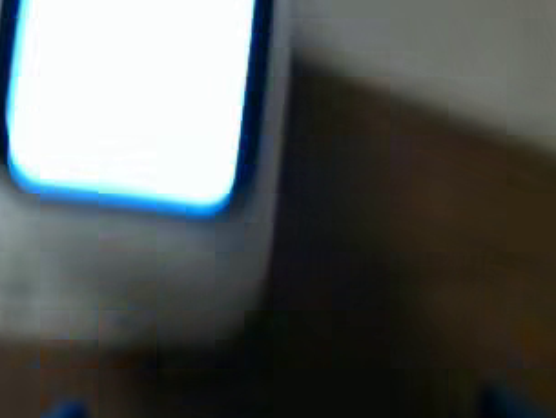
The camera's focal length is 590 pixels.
depth check: the point at (192, 307) beyond the point at (525, 70)?
A) Yes B) No
B
how far away is the point at (185, 400) from the camera in this shot
A) 93.8 centimeters B) 44.1 centimeters C) 20.7 centimeters D) 9.7 centimeters
C
depth of the point at (308, 187)
A) 13.8 centimeters B) 7.3 centimeters C) 49.2 centimeters D) 26.1 centimeters
D
How far away from the viewer does the point at (92, 395) sit?
A) 7.0 centimeters B) 33.0 centimeters C) 19.7 centimeters D) 11.7 centimeters
C
